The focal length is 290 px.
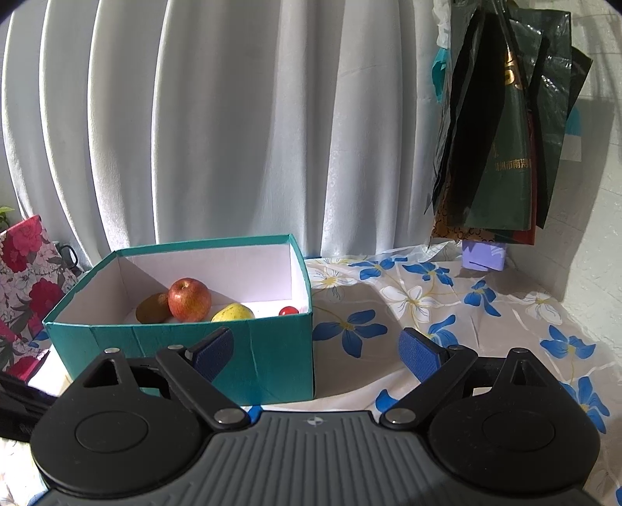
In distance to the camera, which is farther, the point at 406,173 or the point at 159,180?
the point at 406,173

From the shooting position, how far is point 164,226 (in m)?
0.51

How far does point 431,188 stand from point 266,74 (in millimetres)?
395

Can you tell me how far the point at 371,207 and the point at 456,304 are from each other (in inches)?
9.90

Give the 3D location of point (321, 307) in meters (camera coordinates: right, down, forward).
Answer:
(0.011, 0.069, 0.433)

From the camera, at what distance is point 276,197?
550mm

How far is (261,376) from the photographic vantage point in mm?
249

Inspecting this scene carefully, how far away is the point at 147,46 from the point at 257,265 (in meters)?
0.47

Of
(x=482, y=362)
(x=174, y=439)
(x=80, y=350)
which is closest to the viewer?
(x=174, y=439)

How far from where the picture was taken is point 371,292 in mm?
468

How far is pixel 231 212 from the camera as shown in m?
0.55

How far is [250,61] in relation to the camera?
425mm

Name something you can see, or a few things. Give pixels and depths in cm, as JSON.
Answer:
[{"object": "white curtain", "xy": [233, 136], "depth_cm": 48.3}, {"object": "small purple box", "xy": [484, 255], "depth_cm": 39.1}, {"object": "apple", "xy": [189, 300], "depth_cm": 36.2}]

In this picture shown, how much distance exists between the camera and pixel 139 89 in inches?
15.79

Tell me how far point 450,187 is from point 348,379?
11.66 inches

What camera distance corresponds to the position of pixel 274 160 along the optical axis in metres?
0.52

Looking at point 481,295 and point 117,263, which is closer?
point 117,263

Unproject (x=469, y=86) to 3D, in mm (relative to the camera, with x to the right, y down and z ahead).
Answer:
(179, -202, 254)
